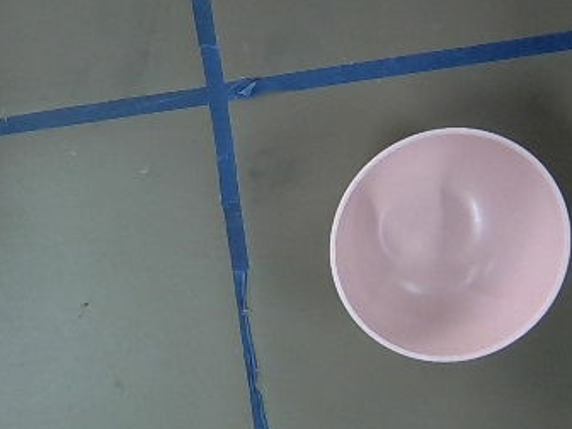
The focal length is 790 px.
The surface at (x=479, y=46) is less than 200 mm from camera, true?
nope

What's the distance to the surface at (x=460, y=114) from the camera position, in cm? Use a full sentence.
In camera coordinates, the surface at (x=460, y=114) has a depth of 44 cm.

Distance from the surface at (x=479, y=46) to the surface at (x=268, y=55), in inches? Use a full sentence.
The 3D distance between the surface at (x=268, y=55) and the surface at (x=479, y=46) comes to 4 in.

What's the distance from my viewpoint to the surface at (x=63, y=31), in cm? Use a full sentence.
Looking through the camera, the surface at (x=63, y=31) is about 41 cm away.

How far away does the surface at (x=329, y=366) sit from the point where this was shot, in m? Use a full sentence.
The camera sees the surface at (x=329, y=366) at a depth of 0.46 m.

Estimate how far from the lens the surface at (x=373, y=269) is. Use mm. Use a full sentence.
The surface at (x=373, y=269) appears at a camera distance of 440 mm.

